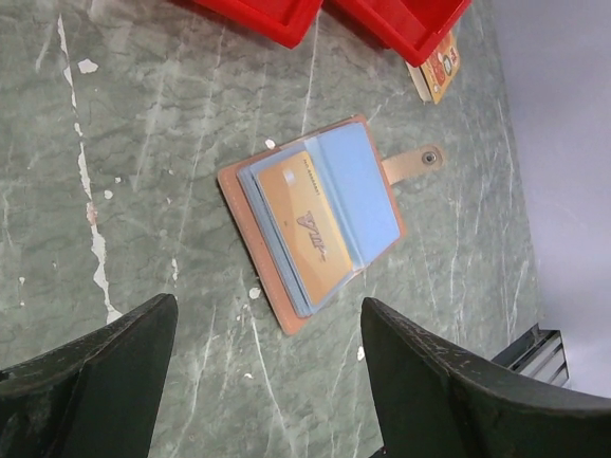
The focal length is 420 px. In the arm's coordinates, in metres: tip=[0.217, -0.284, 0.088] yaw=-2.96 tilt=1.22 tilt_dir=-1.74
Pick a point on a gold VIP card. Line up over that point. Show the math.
Gold VIP card: pixel (290, 184)
Spot straight below the gripper: (171, 318)
Offset right in the image: about 0.063 m
Offset up in the image: about 0.082 m
Image right, in the arm's axes = (cos(yaw), sin(yaw)) = (cos(-2.96), sin(-2.96)) = (-0.984, -0.181)
Image up, in the arm's axes = (-sin(yaw), cos(yaw)) = (0.181, -0.984)
Move = offset right * image right + offset up * image up = 0.063 * (-0.984, -0.181) + 0.082 * (0.181, -0.984) = (-0.047, -0.092) m
Target = tip + move = (0.217, -0.284) + (-0.047, -0.092) = (0.170, -0.376) m
Distance to move = sqrt((-0.047)^2 + (-0.092)^2) = 0.103 m
Lined up before moving (within 0.02 m)? 0.103 >= 0.02, so no
